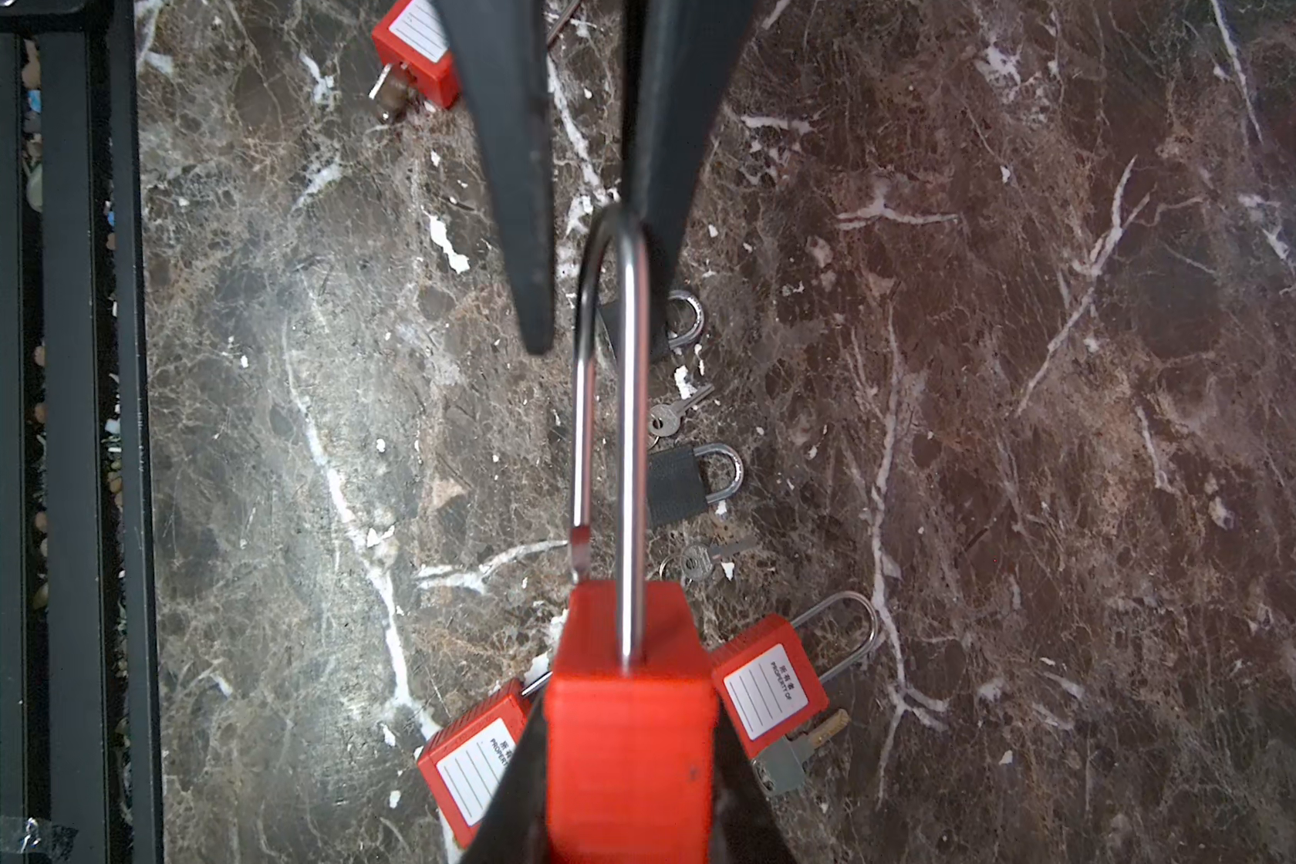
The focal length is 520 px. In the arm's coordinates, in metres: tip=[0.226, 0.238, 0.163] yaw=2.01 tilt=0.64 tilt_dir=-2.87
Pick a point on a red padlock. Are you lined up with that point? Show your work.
Red padlock: at (629, 723)
Where the gripper would land, going straight down: (615, 713)
Gap right in the picture ~ -0.002 m
Gap up in the picture ~ 0.011 m
Picture right, in the arm's axes = (cos(yaw), sin(yaw)) = (cos(2.01), sin(2.01)) = (-0.425, 0.905)
Picture up, in the arm's axes = (-sin(yaw), cos(yaw)) = (-0.905, -0.425)
Move = gap right * picture right + gap up * picture up = -0.002 * (-0.425, 0.905) + 0.011 * (-0.905, -0.425) = (-0.009, -0.006) m
Target = tip + move = (0.226, 0.238) + (-0.009, -0.006) = (0.217, 0.232) m
Distance to move = sqrt((-0.009)**2 + (-0.006)**2) = 0.011 m
Lined up (within 0.02 m)? 0.011 < 0.02, so yes
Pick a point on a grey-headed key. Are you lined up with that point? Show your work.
Grey-headed key: at (788, 757)
Where the gripper would land, going straight down: (615, 713)
Gap right in the picture ~ 0.100 m
Gap up in the picture ~ -0.076 m
Picture right, in the arm's axes = (cos(yaw), sin(yaw)) = (cos(2.01), sin(2.01)) = (-0.425, 0.905)
Picture up, in the arm's axes = (-sin(yaw), cos(yaw)) = (-0.905, -0.425)
Move = gap right * picture right + gap up * picture up = 0.100 * (-0.425, 0.905) + (-0.076) * (-0.905, -0.425) = (0.026, 0.123) m
Target = tip + move = (0.226, 0.238) + (0.026, 0.123) = (0.252, 0.361) m
Distance to move = sqrt(0.026**2 + 0.123**2) = 0.126 m
Lined up (within 0.02 m)? 0.126 >= 0.02, so no
